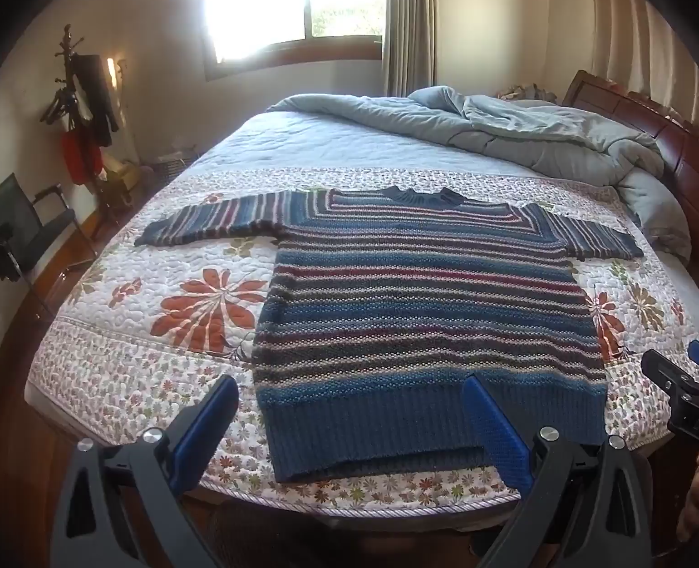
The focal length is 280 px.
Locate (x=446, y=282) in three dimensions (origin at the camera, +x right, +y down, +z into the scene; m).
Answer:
(0.139, -0.003, 0.383)

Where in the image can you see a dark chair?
(24,228)

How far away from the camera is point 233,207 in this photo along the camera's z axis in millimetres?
564

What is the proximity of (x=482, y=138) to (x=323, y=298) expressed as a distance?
2.980ft

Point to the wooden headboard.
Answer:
(668, 137)

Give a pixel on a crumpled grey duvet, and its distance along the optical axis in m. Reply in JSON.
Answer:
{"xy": [532, 128], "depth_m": 0.713}

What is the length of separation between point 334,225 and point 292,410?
329 mm

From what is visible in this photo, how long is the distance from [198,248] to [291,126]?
0.94 meters

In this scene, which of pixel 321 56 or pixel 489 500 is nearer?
pixel 489 500

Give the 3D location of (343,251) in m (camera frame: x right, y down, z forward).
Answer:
(-0.010, -0.051, 0.439)

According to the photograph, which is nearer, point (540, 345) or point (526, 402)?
point (526, 402)

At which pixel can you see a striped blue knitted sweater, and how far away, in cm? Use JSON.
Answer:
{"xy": [423, 305], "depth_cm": 35.4}

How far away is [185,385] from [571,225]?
2.692 feet

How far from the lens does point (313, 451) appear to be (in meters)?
0.23

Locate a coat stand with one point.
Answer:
(70,70)

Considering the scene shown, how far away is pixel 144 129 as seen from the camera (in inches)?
68.76

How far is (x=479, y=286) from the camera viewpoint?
1.230ft

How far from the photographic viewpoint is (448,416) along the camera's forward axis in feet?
0.83

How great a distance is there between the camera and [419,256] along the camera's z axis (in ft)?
1.39

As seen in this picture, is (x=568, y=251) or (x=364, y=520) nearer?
(x=364, y=520)

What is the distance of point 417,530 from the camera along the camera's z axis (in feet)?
0.63

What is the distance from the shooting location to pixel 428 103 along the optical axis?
113.6cm

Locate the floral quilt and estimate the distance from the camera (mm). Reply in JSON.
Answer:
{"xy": [137, 350], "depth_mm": 303}
